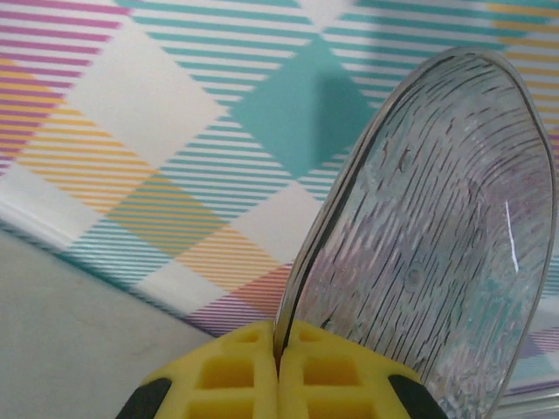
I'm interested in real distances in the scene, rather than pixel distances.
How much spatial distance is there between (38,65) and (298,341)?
27.2 cm

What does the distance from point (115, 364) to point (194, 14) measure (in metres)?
0.340

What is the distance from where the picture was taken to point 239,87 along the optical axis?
0.821ft

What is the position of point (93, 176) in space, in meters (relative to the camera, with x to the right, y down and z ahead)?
(-0.163, -0.031, 0.307)

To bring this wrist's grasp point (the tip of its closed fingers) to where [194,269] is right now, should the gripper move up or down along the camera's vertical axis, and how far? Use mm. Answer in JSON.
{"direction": "down", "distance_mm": 33}

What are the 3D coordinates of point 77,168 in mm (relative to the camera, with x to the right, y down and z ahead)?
(-175, -38, 301)

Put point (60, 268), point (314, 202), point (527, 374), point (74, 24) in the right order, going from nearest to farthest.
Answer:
point (74, 24)
point (314, 202)
point (60, 268)
point (527, 374)

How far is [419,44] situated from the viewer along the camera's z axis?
22.8 centimetres

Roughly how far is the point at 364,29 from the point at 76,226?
1.057ft

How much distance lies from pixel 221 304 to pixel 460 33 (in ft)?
1.247

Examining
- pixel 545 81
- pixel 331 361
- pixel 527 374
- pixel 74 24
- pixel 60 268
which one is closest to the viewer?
pixel 331 361

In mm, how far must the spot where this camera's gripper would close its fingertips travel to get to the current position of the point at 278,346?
18

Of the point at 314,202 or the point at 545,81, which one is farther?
the point at 314,202

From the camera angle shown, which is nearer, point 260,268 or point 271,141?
point 271,141

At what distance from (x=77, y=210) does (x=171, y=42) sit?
7.89 inches

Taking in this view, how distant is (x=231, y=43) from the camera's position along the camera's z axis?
22.9 cm

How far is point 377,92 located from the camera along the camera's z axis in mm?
251

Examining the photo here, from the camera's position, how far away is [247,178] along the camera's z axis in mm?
308

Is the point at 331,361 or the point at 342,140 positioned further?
the point at 342,140

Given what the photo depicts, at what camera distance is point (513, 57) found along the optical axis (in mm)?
232

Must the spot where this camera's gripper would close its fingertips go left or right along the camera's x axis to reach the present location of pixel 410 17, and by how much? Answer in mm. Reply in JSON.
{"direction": "right", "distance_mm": 86}

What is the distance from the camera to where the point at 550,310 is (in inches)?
17.84

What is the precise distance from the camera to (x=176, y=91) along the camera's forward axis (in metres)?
0.253

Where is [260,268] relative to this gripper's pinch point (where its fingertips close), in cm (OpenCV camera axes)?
(-1.7, 3.2, 30.5)

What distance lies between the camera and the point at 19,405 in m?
0.283

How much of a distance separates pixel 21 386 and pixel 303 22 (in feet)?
1.200

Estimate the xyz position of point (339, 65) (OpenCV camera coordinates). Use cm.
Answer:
(4.5, -10.1, 23.9)
